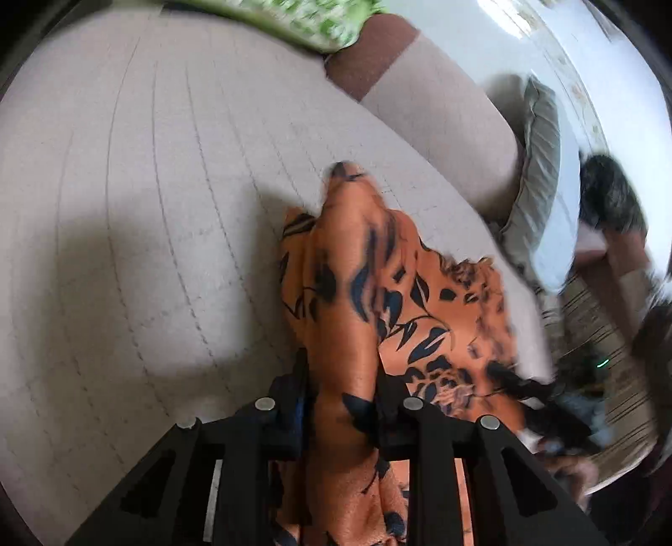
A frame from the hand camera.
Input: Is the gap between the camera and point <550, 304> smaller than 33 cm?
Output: no
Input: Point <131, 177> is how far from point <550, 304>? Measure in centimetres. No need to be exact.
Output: ~101 cm
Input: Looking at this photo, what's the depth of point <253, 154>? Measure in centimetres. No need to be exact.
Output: ~22 cm
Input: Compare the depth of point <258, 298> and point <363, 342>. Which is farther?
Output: point <258, 298>
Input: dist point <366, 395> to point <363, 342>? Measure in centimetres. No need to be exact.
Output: ~2 cm
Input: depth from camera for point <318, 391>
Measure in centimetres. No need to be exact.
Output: ~9 cm
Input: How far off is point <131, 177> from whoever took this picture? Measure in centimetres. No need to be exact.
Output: ~14 cm
